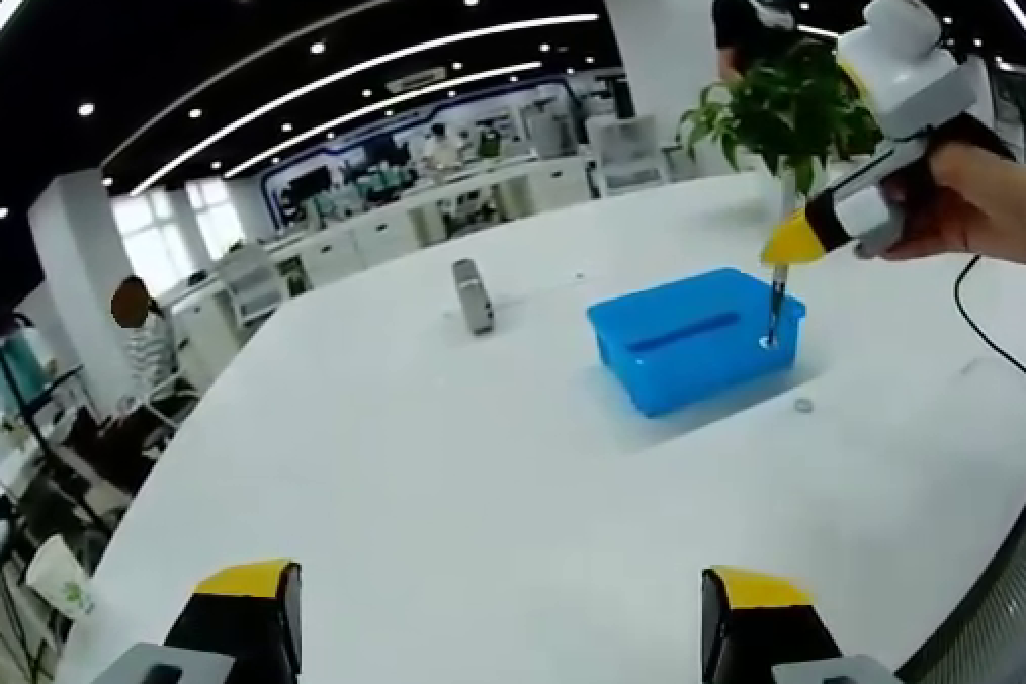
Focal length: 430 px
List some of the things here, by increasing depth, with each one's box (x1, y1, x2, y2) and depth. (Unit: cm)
- blue plastic box: [587, 269, 805, 417], 38.6 cm
- green potted plant: [680, 40, 880, 202], 45.7 cm
- small metal object: [451, 259, 494, 334], 51.3 cm
- white office chair: [217, 245, 287, 330], 252.9 cm
- white office chair: [589, 115, 672, 196], 267.4 cm
- computer monitor: [362, 134, 411, 166], 476.4 cm
- computer monitor: [287, 166, 332, 206], 480.2 cm

